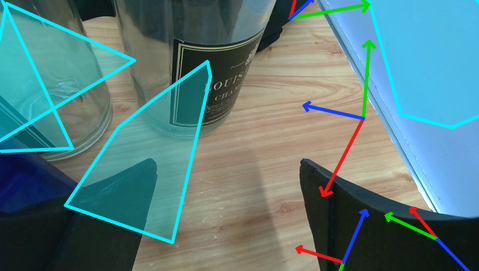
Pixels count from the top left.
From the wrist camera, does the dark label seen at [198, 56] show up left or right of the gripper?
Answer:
Left.
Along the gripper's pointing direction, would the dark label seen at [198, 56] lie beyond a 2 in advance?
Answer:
No.
